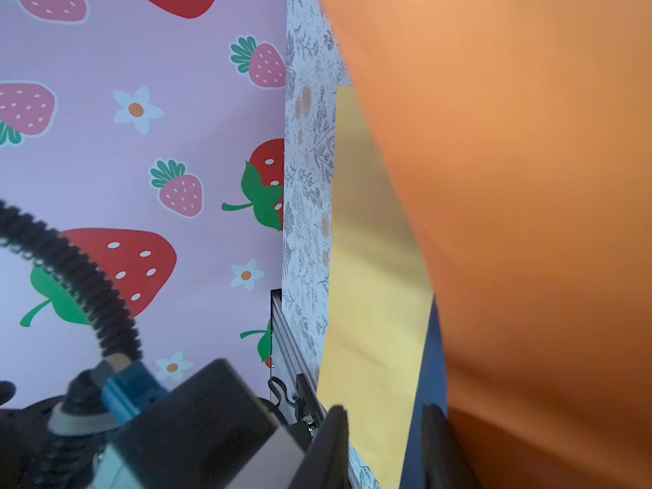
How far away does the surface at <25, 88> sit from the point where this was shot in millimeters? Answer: 533 millimeters
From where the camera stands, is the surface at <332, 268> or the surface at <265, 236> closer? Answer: the surface at <332, 268>
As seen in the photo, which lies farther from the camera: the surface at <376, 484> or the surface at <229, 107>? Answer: the surface at <229, 107>
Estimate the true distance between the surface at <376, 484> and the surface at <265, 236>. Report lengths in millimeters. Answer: 464 millimeters
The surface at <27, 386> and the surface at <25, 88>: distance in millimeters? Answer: 438 millimeters
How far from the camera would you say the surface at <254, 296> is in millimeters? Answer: 752 millimeters
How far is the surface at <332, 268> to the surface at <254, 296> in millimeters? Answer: 391 millimeters
